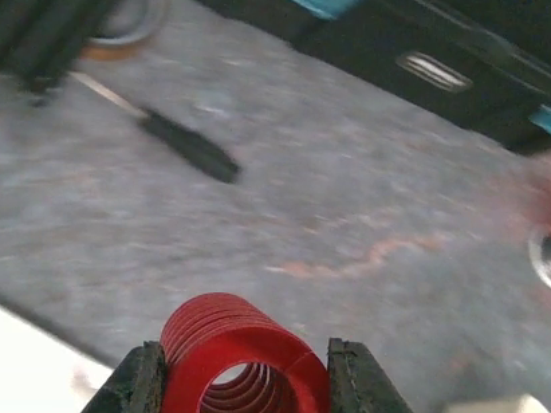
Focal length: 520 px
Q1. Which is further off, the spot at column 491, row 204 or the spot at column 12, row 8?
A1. the spot at column 491, row 204

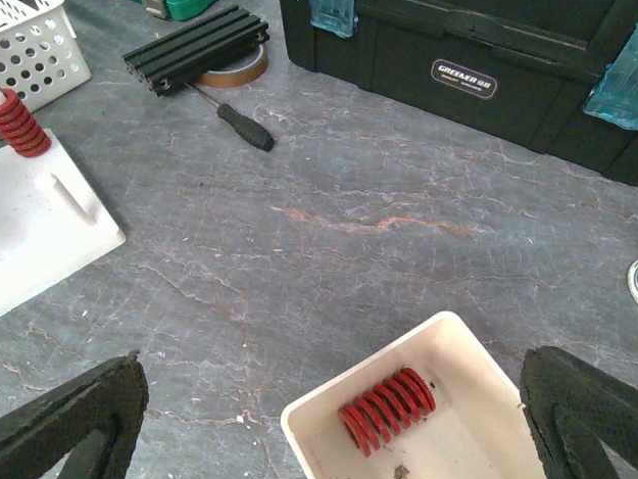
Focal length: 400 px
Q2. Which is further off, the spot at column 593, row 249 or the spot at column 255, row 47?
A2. the spot at column 255, row 47

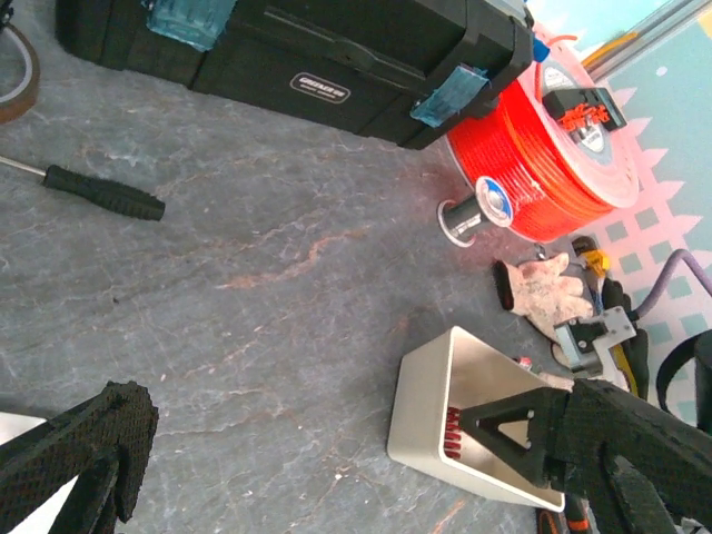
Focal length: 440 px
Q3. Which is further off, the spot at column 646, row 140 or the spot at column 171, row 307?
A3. the spot at column 646, row 140

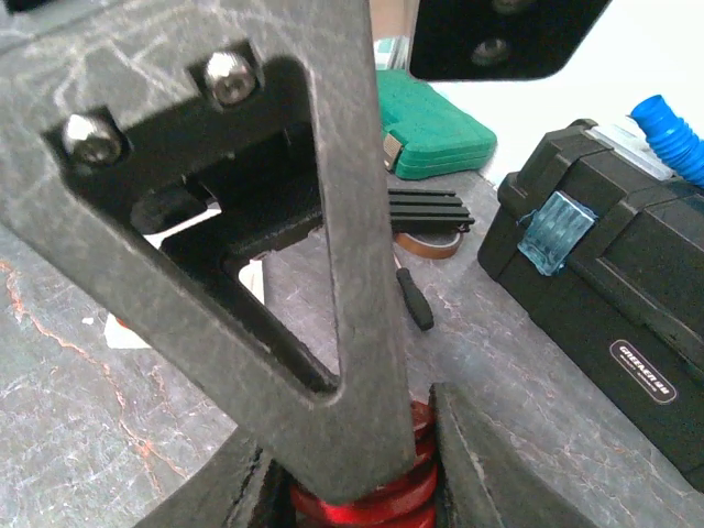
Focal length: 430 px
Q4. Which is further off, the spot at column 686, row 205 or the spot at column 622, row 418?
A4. the spot at column 622, row 418

